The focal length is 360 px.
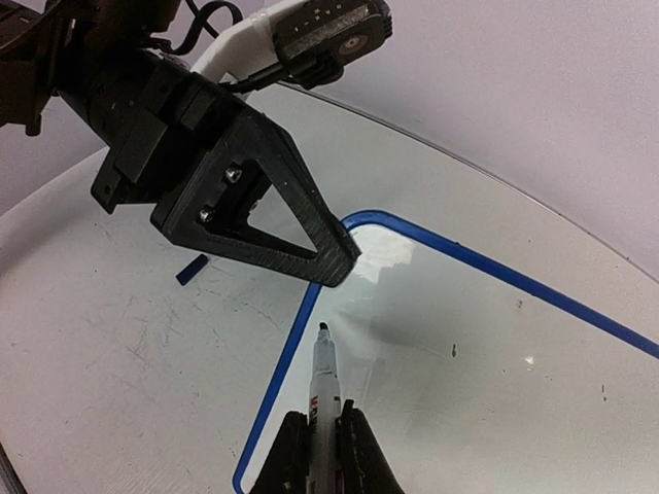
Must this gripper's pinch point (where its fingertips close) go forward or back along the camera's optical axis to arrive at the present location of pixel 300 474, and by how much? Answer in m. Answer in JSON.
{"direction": "back", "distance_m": 0.023}

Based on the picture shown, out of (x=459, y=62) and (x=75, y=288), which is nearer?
(x=75, y=288)

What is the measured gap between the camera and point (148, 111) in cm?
11.5

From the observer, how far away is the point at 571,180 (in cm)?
46.2

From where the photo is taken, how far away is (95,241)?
1.270ft

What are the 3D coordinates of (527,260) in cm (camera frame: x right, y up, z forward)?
(26.7, -1.7, 40.8)

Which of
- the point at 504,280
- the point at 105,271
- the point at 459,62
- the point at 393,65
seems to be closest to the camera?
the point at 504,280

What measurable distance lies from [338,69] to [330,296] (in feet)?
0.370

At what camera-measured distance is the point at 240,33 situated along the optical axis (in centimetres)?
13.4

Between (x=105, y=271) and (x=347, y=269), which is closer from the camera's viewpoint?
(x=347, y=269)

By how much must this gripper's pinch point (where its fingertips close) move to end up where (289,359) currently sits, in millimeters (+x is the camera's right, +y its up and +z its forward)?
(-19, -9, 88)

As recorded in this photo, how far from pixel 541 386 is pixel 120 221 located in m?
0.469

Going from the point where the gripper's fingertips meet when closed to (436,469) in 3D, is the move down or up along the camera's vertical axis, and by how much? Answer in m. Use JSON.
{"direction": "down", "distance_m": 0.065}

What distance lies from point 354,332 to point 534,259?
1.178ft

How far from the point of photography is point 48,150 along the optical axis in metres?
0.454

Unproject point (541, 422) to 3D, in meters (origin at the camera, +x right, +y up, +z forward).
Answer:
(0.105, -0.084, 0.133)

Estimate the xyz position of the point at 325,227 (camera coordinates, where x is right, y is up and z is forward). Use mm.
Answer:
(2, 8, 146)

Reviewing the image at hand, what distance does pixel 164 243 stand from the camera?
0.392 metres

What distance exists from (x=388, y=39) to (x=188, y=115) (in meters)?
0.543

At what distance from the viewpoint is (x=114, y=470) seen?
0.224 metres

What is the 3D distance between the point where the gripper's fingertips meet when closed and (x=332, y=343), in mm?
38

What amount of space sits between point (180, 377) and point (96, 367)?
92 mm

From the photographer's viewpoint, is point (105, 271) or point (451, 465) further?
point (105, 271)

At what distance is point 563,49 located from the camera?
36.1 centimetres

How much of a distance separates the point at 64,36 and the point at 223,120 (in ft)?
0.407

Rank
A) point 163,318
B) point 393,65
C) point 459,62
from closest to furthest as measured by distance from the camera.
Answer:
point 163,318 < point 459,62 < point 393,65

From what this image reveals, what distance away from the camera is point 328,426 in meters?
0.089
